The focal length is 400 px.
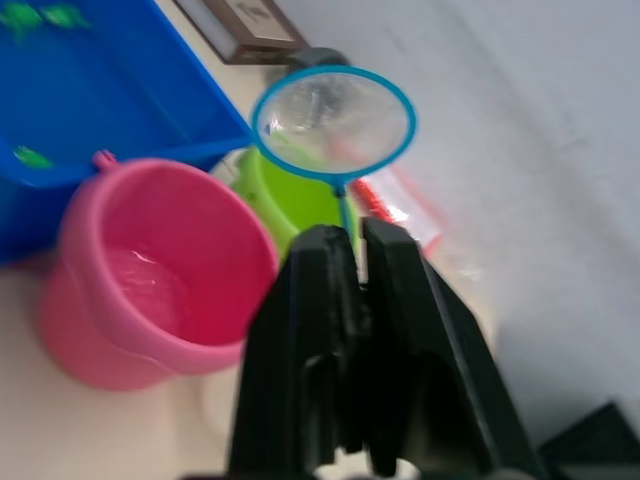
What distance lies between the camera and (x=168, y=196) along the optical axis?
23.9cm

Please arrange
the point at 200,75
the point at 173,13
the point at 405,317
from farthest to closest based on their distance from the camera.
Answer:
the point at 173,13 > the point at 200,75 > the point at 405,317

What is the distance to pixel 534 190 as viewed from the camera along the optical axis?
64.5 cm

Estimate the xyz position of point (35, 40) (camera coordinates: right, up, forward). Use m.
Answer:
(-0.235, 0.165, 0.329)

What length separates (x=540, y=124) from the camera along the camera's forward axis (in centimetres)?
62.0

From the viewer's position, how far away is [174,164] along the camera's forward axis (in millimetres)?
227

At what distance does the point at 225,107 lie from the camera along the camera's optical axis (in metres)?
0.34

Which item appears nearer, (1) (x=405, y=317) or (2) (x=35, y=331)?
(1) (x=405, y=317)

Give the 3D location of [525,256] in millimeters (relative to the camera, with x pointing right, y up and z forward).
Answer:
(349, -29, 676)

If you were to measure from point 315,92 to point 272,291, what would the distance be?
15.5 centimetres

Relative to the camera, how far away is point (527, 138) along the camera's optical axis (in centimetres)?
63.1

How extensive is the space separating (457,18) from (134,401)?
67.6 cm

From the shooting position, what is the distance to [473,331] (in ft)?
0.21

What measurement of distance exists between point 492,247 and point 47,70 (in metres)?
0.66

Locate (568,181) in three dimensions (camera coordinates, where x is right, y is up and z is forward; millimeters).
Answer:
(391, 93, 623)

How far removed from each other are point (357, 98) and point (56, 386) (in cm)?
22.3

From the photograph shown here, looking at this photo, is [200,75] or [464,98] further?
[464,98]

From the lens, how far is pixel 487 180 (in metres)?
0.67

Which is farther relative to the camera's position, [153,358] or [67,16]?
[67,16]

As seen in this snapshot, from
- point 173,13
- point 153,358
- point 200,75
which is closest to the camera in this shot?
point 153,358

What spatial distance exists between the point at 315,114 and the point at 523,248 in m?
0.60

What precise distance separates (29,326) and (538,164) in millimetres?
678

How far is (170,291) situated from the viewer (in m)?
0.26
